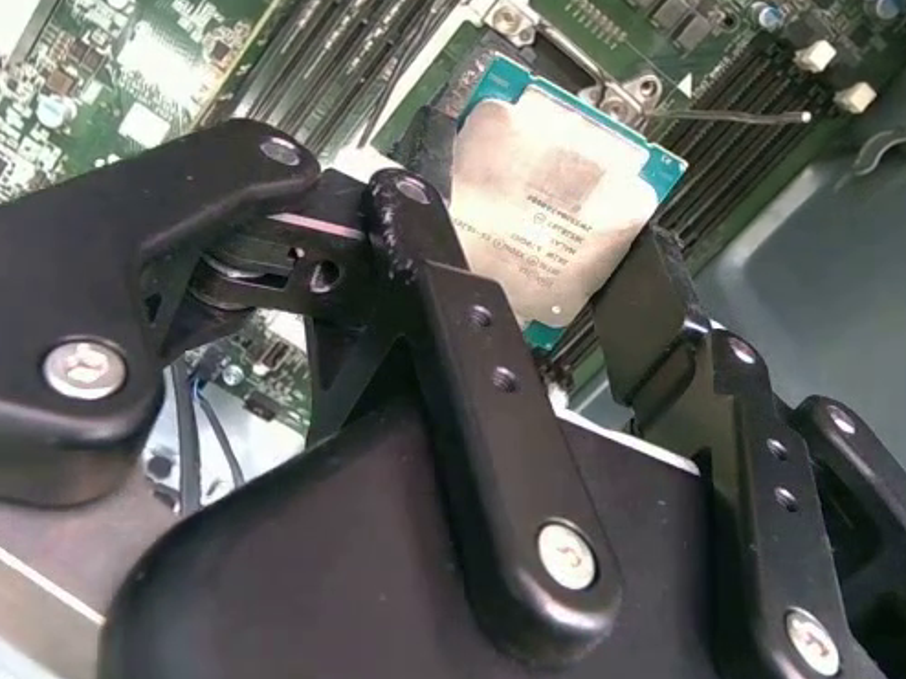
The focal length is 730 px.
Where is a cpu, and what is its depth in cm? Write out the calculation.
Location: (558, 200)
Edge pixels: (453, 139), (619, 260)
Size in the image = √((619 - 453)² + (260 - 139)²) = 205 px
True size ≈ 4.3 cm
Depth = focal length · true size / size in the image = 730 · 4.3 / 205 = 15.3 cm
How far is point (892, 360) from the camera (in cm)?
18.3
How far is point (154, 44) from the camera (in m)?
0.233
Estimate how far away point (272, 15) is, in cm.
23.0
